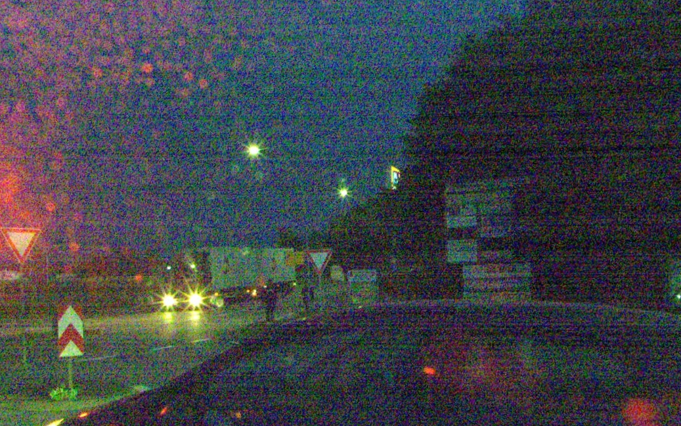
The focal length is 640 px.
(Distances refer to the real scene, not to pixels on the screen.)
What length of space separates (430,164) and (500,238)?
161 inches

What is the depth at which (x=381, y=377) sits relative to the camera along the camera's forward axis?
111 inches

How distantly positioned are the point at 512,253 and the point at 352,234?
3092 cm

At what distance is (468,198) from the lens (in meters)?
26.2

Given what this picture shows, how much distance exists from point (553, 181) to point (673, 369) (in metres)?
20.3

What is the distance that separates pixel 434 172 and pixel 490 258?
4.03 m

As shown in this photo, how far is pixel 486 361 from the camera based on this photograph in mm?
2491

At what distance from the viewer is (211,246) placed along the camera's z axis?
141 ft

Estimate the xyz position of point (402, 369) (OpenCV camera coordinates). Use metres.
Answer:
(0.25, 0.60, 2.56)

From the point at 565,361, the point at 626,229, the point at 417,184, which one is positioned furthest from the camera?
the point at 417,184

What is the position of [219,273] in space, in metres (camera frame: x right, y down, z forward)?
(-8.26, 3.93, 43.30)

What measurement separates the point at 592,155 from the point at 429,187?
6645 millimetres

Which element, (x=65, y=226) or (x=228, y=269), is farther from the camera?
(x=228, y=269)

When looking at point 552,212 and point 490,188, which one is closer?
point 552,212

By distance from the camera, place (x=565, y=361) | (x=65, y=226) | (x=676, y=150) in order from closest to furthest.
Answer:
1. (x=565, y=361)
2. (x=65, y=226)
3. (x=676, y=150)

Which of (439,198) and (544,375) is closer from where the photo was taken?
(544,375)

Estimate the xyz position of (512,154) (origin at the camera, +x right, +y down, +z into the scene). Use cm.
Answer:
(633, -200, 2544)

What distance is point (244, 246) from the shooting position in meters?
47.8

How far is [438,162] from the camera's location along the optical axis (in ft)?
91.8

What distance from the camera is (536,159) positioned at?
2598 centimetres

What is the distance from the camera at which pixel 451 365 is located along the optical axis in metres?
2.33

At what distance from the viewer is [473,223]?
26039 mm

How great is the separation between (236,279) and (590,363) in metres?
44.4
